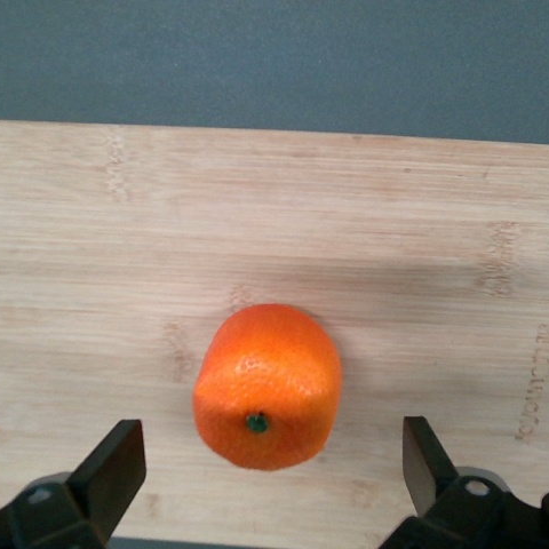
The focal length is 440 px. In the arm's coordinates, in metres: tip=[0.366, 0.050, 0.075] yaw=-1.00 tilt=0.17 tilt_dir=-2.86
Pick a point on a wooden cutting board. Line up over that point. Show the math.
Wooden cutting board: pixel (453, 262)
Spot straight below the gripper: (279, 425)
Offset right in the image: about 0.080 m
Offset up in the image: about 0.054 m
Image right, in the arm's axes = (cos(yaw), sin(yaw)) = (cos(-1.00), sin(-1.00)) = (0.540, -0.841)
Image up, in the arm's axes = (-sin(yaw), cos(yaw)) = (0.841, 0.540)
Move = offset right * image right + offset up * image up = 0.080 * (0.540, -0.841) + 0.054 * (0.841, 0.540) = (0.089, -0.038) m
New position = tip + move = (0.366, 0.050) + (0.089, -0.038) = (0.455, 0.012) m
Length of the move = sqrt(0.089^2 + (-0.038)^2) = 0.097 m
Already lined up (within 0.02 m)? 0.097 >= 0.02, so no
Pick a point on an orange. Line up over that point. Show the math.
Orange: pixel (268, 386)
Spot straight below the gripper: (279, 425)
Offset right in the image: about -0.004 m
Offset up in the image: about 0.018 m
Image right, in the arm's axes = (cos(yaw), sin(yaw)) = (cos(-1.00), sin(-1.00)) = (0.540, -0.841)
Image up, in the arm's axes = (-sin(yaw), cos(yaw)) = (0.841, 0.540)
Move = offset right * image right + offset up * image up = -0.004 * (0.540, -0.841) + 0.018 * (0.841, 0.540) = (0.013, 0.013) m
New position = tip + move = (0.366, 0.050) + (0.013, 0.013) = (0.379, 0.063) m
Length of the move = sqrt(0.013^2 + 0.013^2) = 0.018 m
Already lined up (within 0.02 m)? 0.018 < 0.02, so yes
